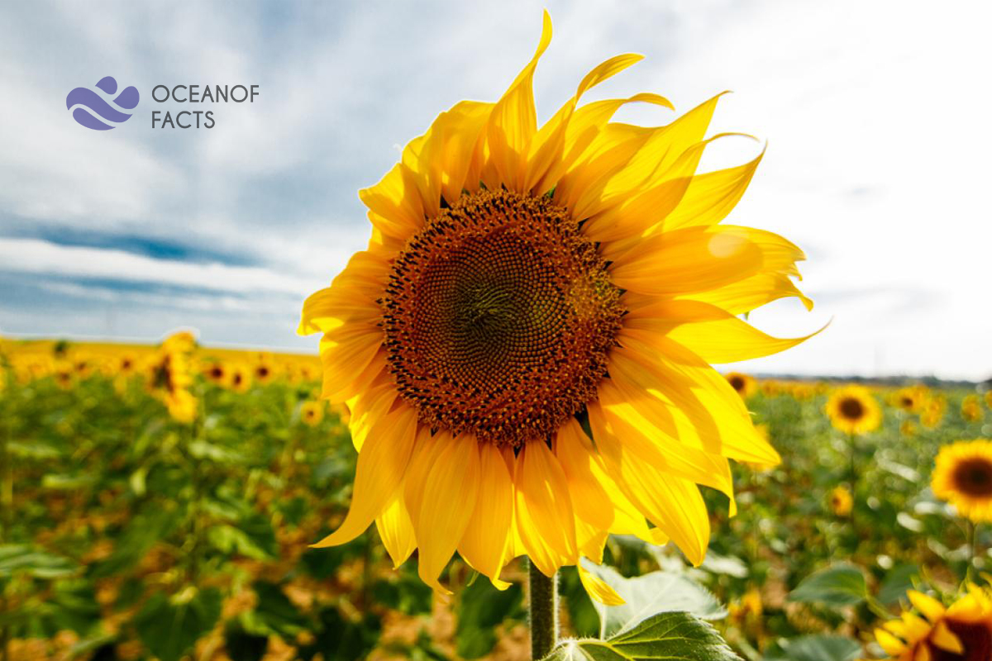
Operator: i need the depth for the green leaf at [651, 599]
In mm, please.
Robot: 358 mm
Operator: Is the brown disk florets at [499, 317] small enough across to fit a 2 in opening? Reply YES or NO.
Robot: NO
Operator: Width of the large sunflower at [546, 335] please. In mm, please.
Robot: 253 mm
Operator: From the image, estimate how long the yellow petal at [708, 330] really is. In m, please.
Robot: 0.079 m
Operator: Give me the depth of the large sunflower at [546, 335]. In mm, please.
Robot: 309 mm
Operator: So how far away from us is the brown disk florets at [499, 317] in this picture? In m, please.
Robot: 0.316 m
